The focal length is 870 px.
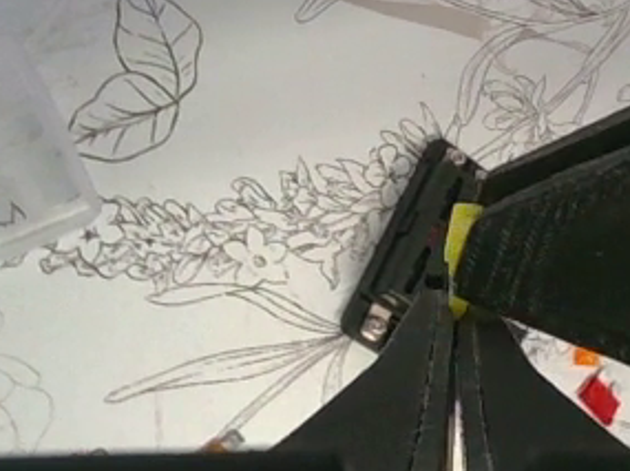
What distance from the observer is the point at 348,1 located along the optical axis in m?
0.332

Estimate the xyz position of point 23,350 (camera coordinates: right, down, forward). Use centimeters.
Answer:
(-8.3, 3.3, 27.0)

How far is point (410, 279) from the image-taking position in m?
0.301

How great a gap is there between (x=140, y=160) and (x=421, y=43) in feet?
0.398

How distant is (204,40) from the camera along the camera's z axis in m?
0.306

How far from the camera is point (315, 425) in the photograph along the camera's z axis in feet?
0.302

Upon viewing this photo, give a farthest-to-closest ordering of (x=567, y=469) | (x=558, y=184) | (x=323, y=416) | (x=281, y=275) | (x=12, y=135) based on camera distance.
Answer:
(x=281, y=275)
(x=12, y=135)
(x=558, y=184)
(x=323, y=416)
(x=567, y=469)

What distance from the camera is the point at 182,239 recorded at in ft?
0.963

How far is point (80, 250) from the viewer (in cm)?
28.1

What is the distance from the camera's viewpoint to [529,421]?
0.286ft

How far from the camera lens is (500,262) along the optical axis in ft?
0.389

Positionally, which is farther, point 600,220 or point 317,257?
point 317,257

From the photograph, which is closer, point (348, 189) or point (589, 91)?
point (348, 189)

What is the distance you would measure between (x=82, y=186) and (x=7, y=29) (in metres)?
0.053

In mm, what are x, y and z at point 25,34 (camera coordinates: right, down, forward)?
(-88, -62, 284)

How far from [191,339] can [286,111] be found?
0.086 m

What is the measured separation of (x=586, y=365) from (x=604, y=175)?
25.9 cm

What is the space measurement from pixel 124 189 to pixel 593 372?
0.200 metres

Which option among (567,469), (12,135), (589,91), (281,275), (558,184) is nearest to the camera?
(567,469)

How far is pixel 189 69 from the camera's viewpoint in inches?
11.92

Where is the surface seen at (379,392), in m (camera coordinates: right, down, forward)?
(0.008, 0.018, 0.099)

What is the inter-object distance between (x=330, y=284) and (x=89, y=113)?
9.7cm

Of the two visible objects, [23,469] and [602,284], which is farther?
[602,284]
